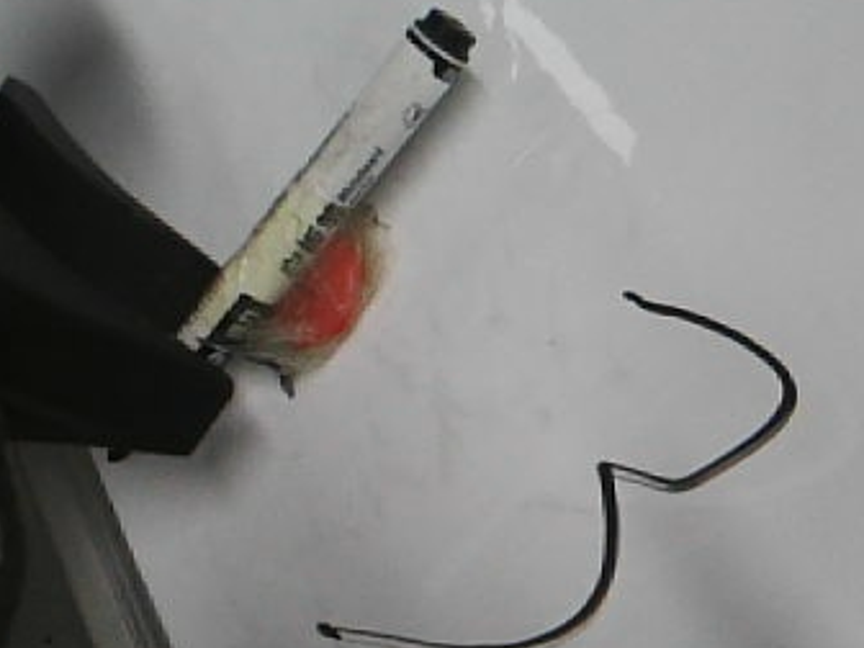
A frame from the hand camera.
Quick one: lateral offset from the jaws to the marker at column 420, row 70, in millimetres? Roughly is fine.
Left 10 millimetres.
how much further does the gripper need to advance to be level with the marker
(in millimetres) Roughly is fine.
170 millimetres.
